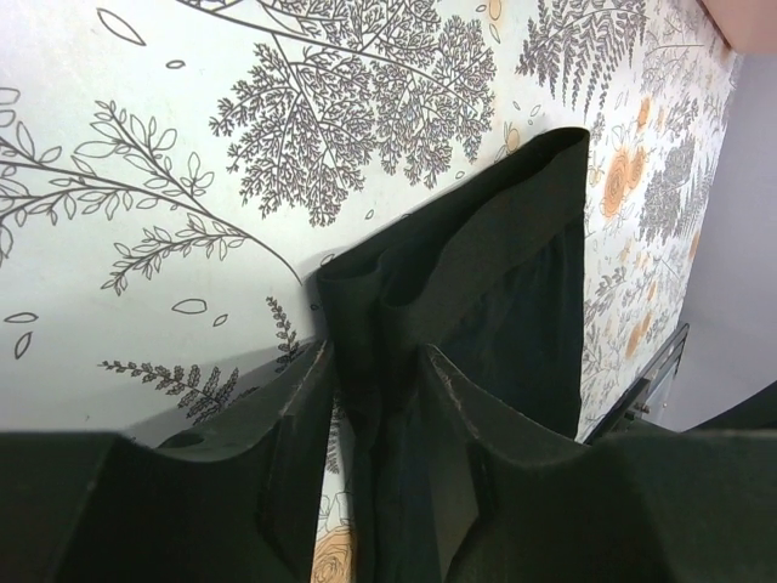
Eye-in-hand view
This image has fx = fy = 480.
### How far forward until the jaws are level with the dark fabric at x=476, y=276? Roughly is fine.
0.04 m

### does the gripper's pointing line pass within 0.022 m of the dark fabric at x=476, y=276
No

